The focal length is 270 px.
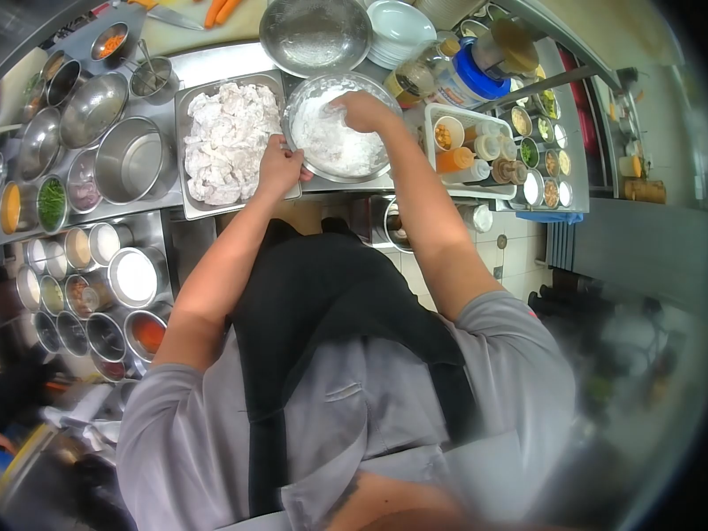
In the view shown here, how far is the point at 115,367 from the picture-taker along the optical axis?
730mm

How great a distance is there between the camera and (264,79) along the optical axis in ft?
1.709

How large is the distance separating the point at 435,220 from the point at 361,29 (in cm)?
51.7

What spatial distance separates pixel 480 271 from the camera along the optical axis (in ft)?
1.131

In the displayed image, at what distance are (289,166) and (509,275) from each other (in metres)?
2.055

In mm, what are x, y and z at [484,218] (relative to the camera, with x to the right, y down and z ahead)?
(814, -280, 1521)

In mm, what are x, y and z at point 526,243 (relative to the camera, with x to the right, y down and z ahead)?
(1452, -165, 1942)

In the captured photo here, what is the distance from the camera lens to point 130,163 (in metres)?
0.452

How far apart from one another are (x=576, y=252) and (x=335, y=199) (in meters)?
1.776

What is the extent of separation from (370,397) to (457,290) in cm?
19.4

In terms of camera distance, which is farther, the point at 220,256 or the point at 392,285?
the point at 220,256

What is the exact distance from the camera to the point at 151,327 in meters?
0.579

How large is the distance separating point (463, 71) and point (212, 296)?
667mm

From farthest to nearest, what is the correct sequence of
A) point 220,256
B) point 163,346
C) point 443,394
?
point 220,256 → point 163,346 → point 443,394

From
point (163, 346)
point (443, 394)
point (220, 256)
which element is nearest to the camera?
point (443, 394)

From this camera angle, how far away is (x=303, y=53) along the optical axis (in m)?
0.522

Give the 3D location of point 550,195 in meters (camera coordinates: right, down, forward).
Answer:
(0.692, -0.228, 0.738)

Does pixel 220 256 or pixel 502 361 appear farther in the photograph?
pixel 220 256

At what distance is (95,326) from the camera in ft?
1.759

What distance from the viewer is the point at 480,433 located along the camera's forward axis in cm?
16.9

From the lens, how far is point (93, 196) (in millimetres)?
437

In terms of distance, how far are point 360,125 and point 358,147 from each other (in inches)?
7.23

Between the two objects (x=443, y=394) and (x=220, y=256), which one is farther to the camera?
(x=220, y=256)
